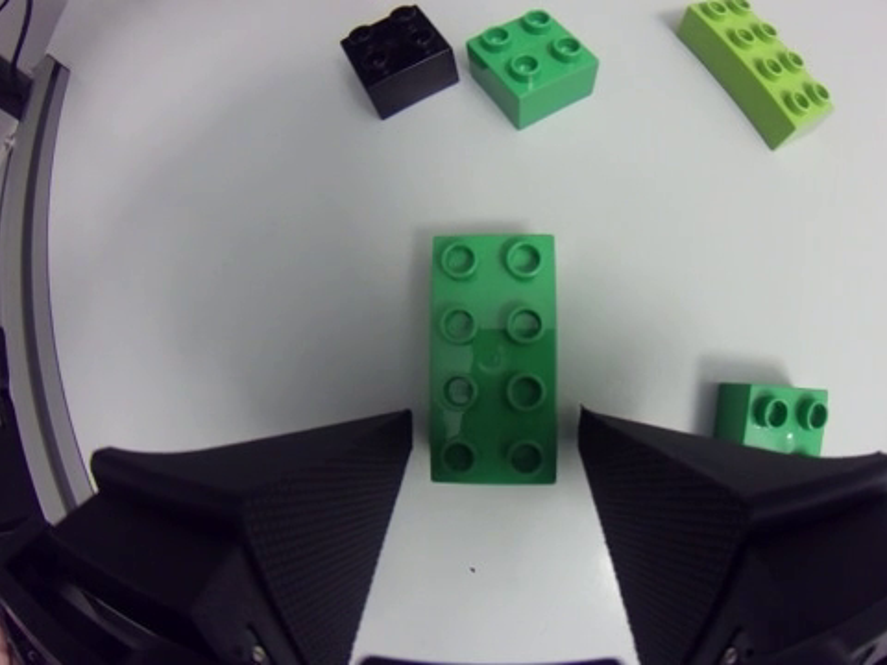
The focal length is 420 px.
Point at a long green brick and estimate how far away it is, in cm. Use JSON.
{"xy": [494, 351], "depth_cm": 10.1}
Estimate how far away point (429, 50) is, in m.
0.117
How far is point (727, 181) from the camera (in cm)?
12.6
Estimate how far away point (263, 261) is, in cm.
12.9
